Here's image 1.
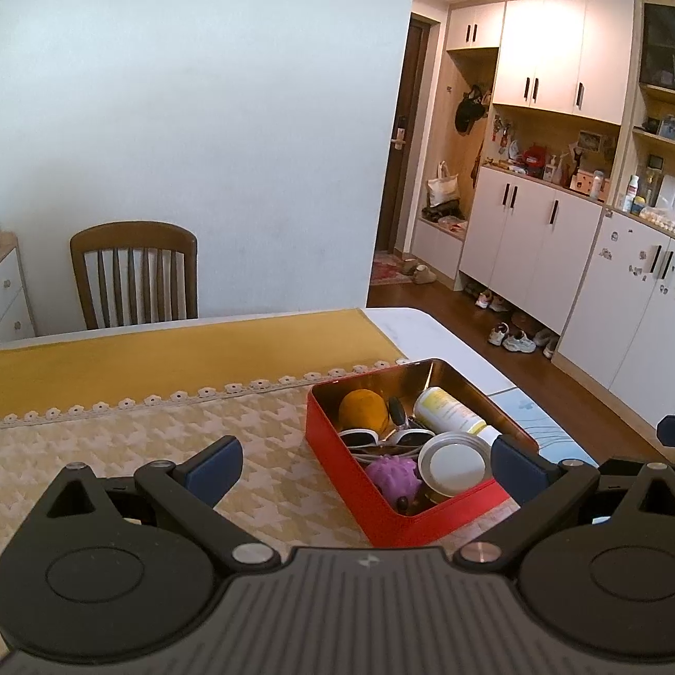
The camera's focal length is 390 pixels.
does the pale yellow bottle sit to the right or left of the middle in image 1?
right

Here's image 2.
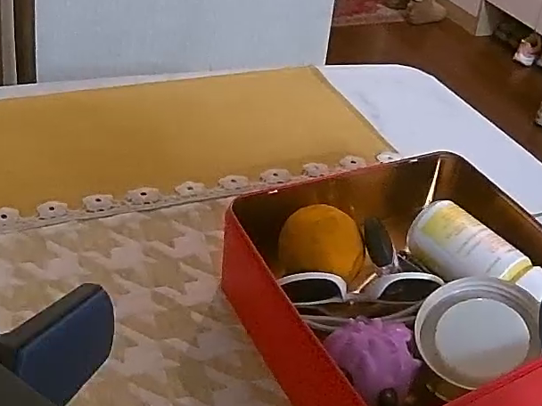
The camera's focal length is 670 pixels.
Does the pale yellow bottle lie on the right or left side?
right

